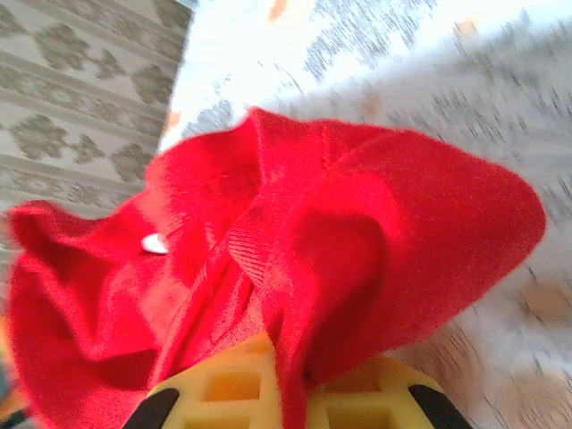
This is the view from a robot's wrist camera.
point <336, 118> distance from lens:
23.2 centimeters.
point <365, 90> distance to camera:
21.5 centimeters.
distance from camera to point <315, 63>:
26.3 centimeters.
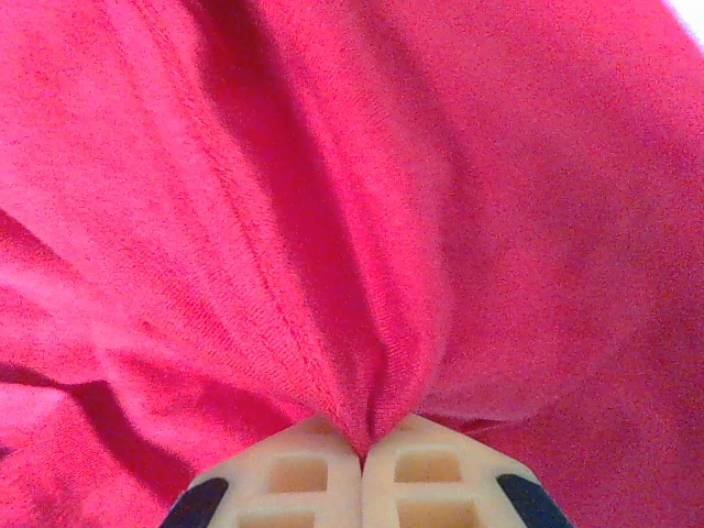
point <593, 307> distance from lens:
11.7 centimeters.
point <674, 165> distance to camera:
11.2 centimeters.
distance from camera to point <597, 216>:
11.4 centimeters.
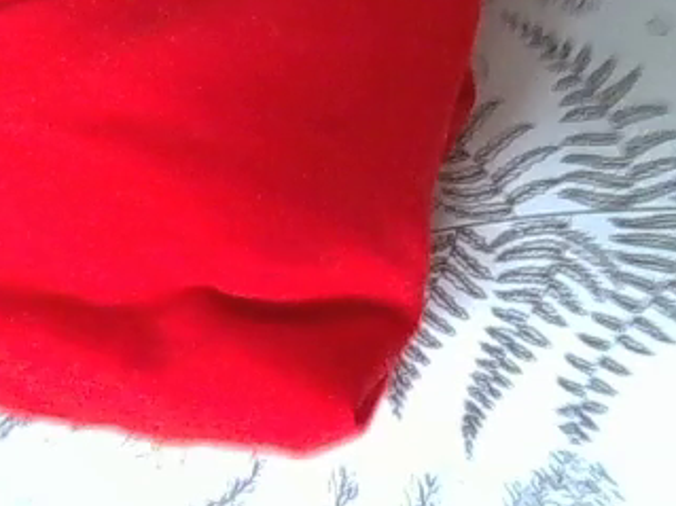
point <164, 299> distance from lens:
18.1 centimeters.
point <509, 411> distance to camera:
18.3 centimeters.
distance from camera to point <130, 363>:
18.1 centimeters.
